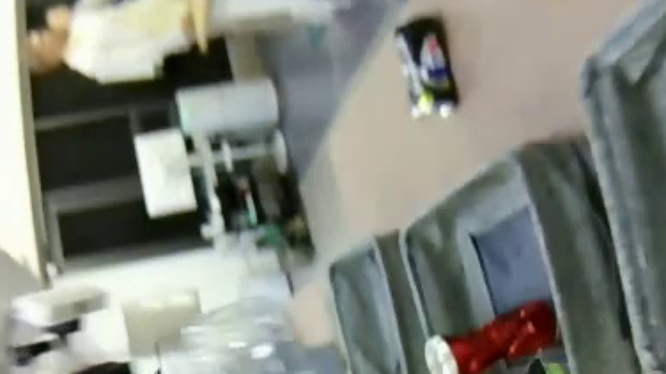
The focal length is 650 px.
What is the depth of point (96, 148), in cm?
628.1
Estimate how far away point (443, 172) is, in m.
0.80
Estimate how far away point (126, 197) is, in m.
6.21
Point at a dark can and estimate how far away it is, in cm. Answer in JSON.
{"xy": [422, 41], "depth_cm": 71.5}
